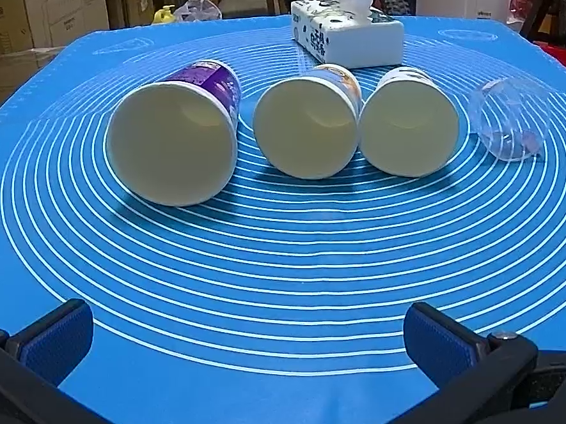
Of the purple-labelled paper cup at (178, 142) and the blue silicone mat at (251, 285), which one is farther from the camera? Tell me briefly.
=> I think the purple-labelled paper cup.
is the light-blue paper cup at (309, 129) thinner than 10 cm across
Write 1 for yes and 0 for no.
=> 1
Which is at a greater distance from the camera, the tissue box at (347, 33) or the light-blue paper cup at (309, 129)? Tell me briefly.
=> Looks like the tissue box.
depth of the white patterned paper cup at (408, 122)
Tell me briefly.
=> Looks like 29.5 cm.
